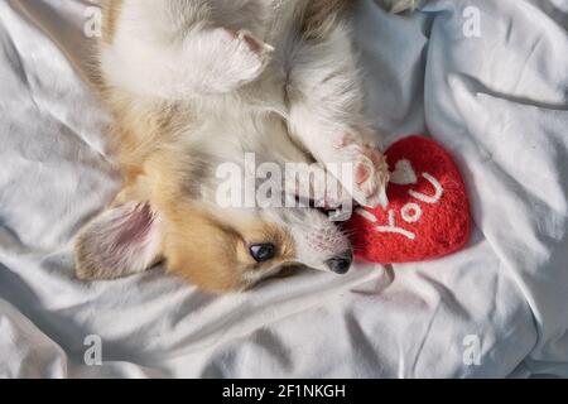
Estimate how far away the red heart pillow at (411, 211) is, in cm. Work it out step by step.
Edges: (343, 225), (472, 225)
True size ≈ 10.1 cm
Size in pixels = 472 - 343 = 129 px
Focal length ≈ 1010 px
Distance = focal length * true size / size in pixels = 1010 * 10.1 / 129 = 79.1 cm
